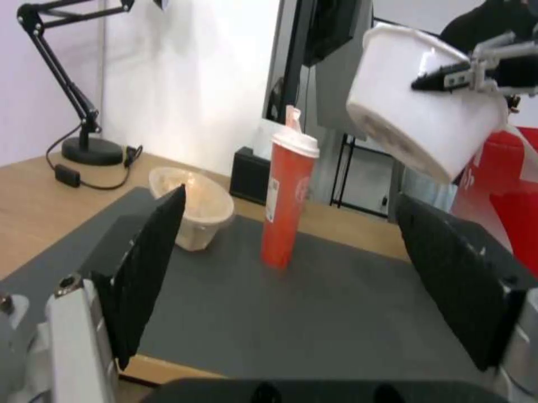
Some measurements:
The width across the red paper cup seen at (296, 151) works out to 2.6 inches.
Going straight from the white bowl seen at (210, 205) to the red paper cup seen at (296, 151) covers 8.1 inches.
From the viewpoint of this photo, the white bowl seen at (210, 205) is 21.6 inches away.
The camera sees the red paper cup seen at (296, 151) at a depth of 17.3 inches.
